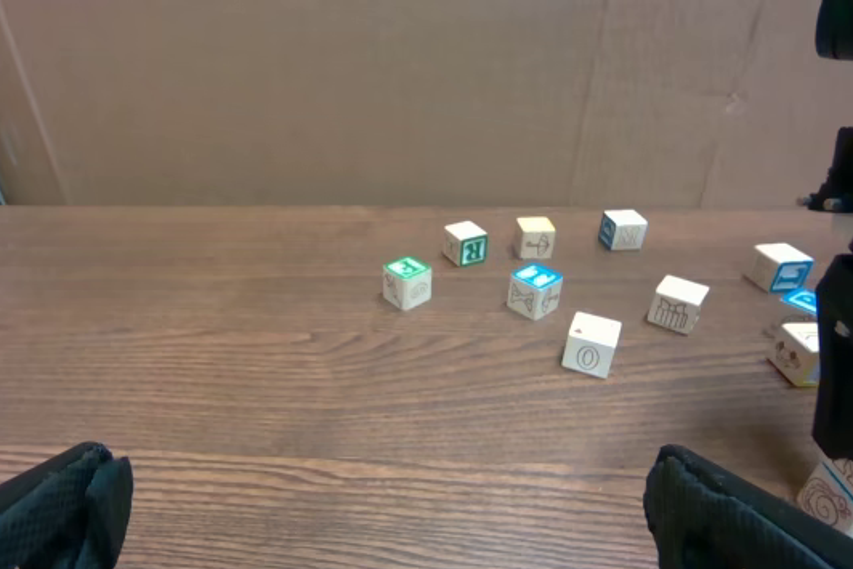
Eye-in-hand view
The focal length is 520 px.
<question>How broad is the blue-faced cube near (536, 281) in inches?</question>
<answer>1.4 in</answer>
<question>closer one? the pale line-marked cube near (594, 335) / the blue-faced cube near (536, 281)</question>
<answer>the pale line-marked cube</answer>
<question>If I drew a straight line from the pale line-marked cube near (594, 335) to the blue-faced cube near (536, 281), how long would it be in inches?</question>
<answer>2.8 in</answer>
